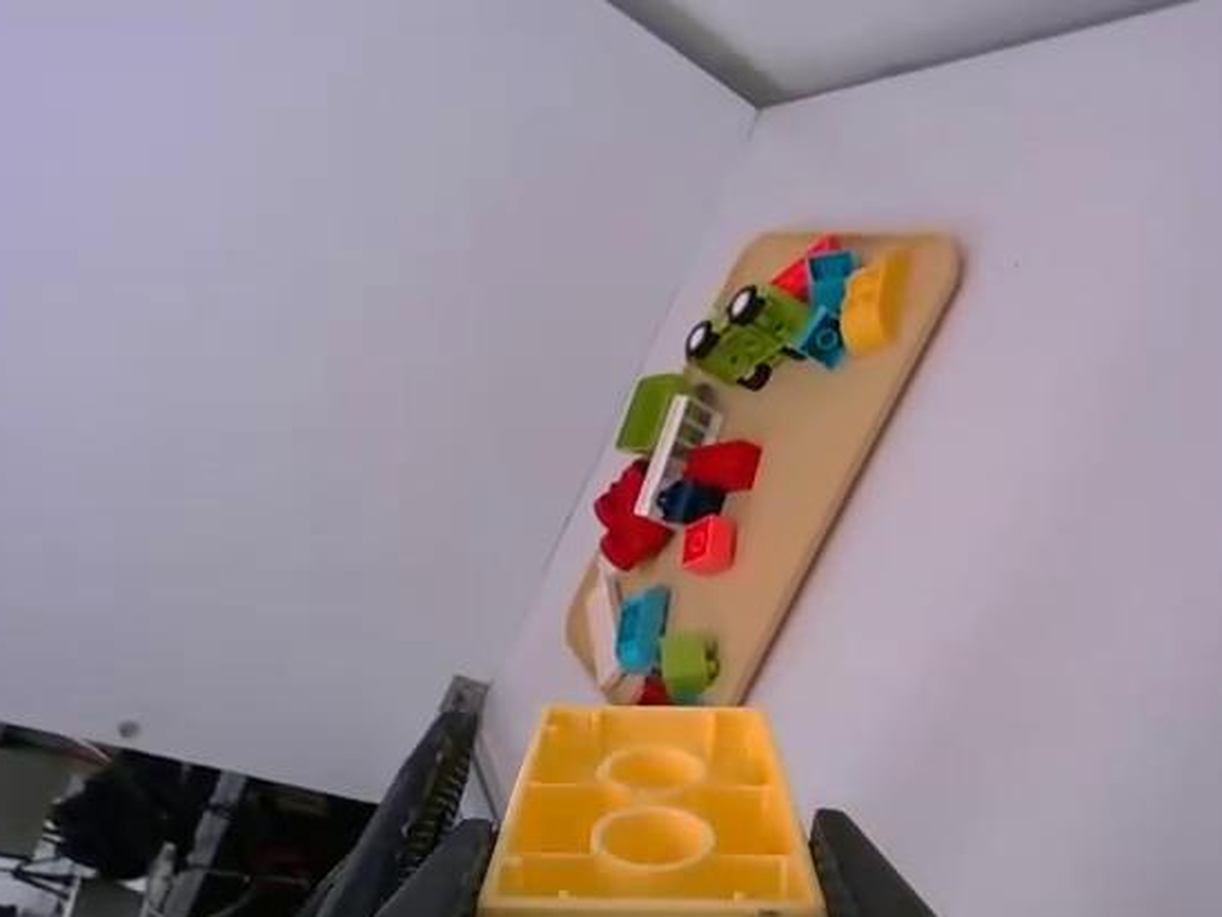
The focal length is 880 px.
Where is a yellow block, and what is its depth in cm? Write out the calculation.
Location: (873, 310)
Opposite edges: (869, 350), (879, 259)
Span in the image = √((879 - 869)² + (350 - 259)²) = 92 px
Actual span ≈ 5.7 cm
Distance from the camera = focal length · actual span / span in the image = 880 · 5.7 / 92 = 54.5 cm
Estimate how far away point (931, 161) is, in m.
0.563
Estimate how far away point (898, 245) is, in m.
0.550
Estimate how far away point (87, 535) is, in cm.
72.7
